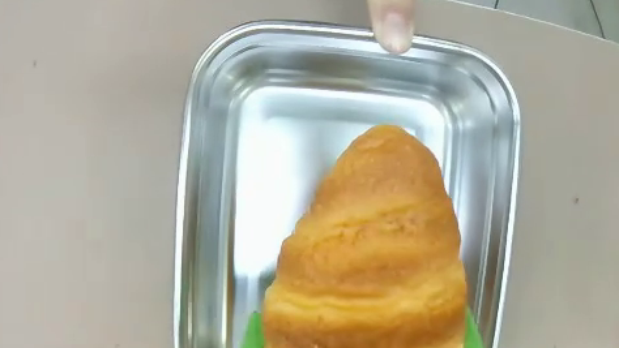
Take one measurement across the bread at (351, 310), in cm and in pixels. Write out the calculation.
True size ≈ 5.0 cm
Edges: (264, 307), (465, 315)
Apparent size = √((465 − 264)² + (315 − 307)²) = 201 px
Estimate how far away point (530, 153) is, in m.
0.233
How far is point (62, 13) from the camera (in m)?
0.196
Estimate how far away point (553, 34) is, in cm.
22.9
